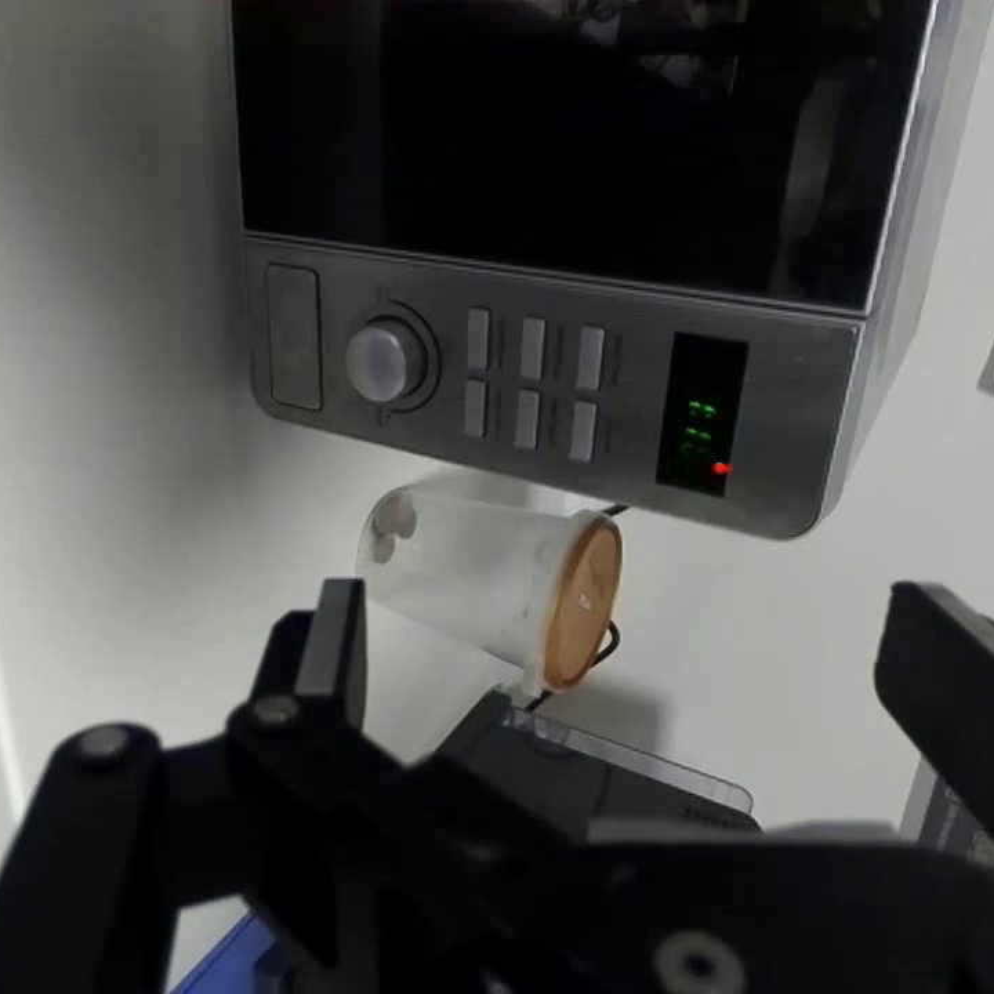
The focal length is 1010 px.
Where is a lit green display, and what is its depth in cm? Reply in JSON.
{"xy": [703, 413], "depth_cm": 31.3}
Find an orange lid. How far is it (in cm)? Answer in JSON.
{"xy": [584, 605], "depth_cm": 52.5}
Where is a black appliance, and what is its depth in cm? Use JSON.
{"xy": [584, 775], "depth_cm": 75.5}
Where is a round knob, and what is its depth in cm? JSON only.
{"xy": [384, 361], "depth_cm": 35.8}
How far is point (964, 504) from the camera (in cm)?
69.0
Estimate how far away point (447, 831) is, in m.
0.090
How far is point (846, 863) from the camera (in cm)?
9.8
